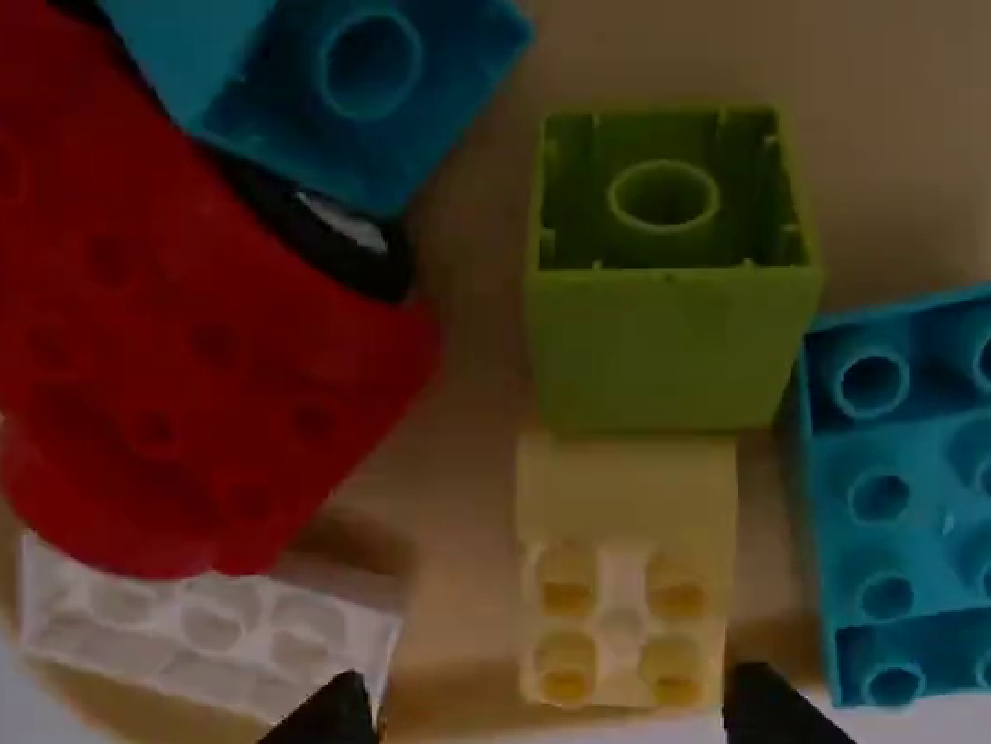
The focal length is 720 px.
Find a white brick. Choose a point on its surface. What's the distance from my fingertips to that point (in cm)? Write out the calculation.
Where the fingertips would meet: pixel (552, 706), depth ≈ 9.5 cm
White brick: pixel (206, 633), depth ≈ 12.2 cm
Ahead = object depth − fingertip depth = 12.2 − 9.5 = 2.7 cm
Right of the fingertips ≈ -5.9 cm
Down from the fingertips ≈ -0.3 cm
Straight-line distance = √(ahead² + right² + down²) = √(2.7² + (-5.9)² + (-0.3)²) = 6.5 cm
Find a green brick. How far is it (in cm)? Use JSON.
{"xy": [673, 349], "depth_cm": 8.5}
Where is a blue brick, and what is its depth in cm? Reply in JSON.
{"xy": [938, 488], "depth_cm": 9.6}
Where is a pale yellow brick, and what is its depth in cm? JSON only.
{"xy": [627, 623], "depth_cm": 11.0}
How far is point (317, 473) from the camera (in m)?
0.101
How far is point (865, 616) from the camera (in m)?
0.103
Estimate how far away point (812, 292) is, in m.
0.076
